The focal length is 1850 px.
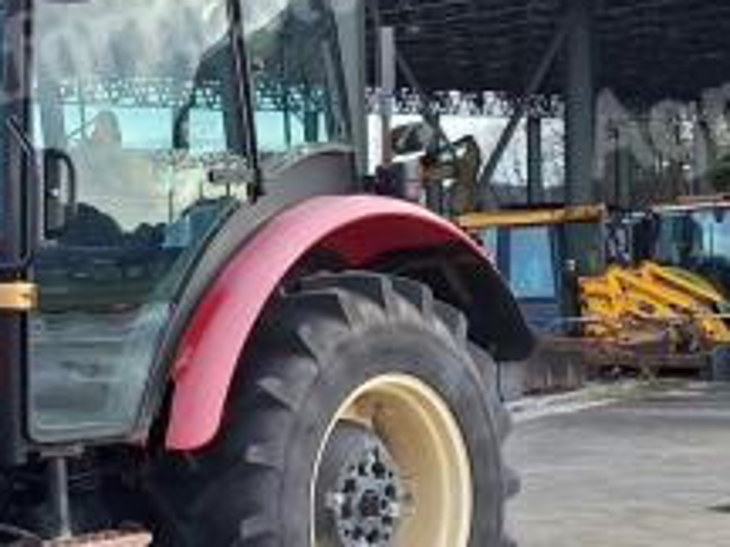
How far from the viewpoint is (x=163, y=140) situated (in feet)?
15.0

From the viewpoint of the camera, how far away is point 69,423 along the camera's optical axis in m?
4.29

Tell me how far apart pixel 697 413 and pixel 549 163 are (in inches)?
1548

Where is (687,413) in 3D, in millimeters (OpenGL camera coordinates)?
(2343, -1047, -14318)

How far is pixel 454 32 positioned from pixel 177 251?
31.0 metres

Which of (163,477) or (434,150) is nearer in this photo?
(163,477)

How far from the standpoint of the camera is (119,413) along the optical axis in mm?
4395

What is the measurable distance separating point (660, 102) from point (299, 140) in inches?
1804

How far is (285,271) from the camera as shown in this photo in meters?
4.68

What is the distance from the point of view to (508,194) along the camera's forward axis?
45.7 meters

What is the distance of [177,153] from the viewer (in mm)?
4618

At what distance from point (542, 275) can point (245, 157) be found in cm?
1705

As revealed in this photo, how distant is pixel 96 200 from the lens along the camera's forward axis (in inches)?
172

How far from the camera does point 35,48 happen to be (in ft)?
13.7

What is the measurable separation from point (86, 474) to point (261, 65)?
118 centimetres

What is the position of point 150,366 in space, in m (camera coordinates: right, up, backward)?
(-0.52, -0.22, -4.46)

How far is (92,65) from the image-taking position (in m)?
4.39

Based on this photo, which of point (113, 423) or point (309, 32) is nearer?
point (113, 423)

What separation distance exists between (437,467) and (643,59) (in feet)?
125

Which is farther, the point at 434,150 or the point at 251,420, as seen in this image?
the point at 434,150

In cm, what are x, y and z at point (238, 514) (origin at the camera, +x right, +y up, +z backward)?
(-30, -58, -446)
